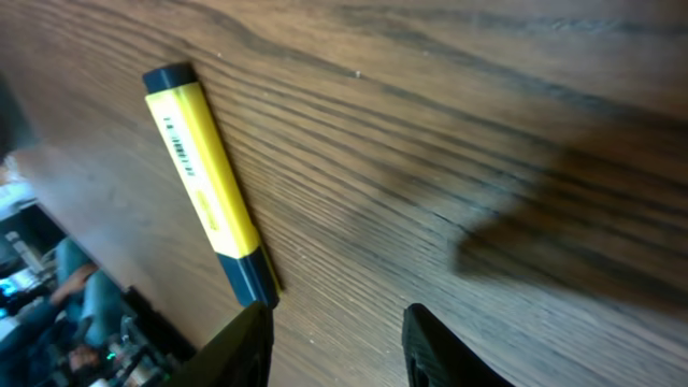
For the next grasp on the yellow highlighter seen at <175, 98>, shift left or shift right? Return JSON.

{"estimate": "left"}

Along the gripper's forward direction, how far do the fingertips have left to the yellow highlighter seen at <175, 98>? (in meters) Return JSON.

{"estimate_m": 0.060}

